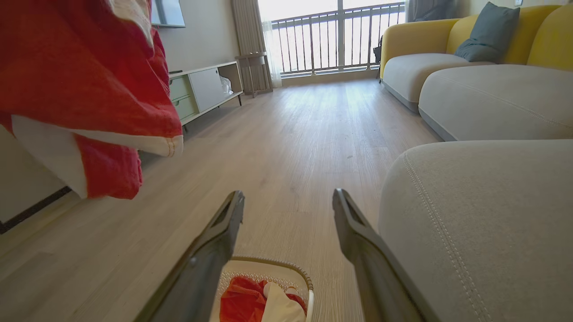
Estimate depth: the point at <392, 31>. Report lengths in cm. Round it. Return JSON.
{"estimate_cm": 219}
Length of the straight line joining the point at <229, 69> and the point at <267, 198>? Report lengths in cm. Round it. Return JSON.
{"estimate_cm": 187}
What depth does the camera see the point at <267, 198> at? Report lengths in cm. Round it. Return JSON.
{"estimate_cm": 96}
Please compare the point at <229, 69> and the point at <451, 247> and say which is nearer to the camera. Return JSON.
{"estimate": "point at <451, 247>"}
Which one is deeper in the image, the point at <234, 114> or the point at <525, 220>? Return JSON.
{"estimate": "point at <234, 114>"}
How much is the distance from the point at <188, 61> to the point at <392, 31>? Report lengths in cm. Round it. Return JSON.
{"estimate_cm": 205}
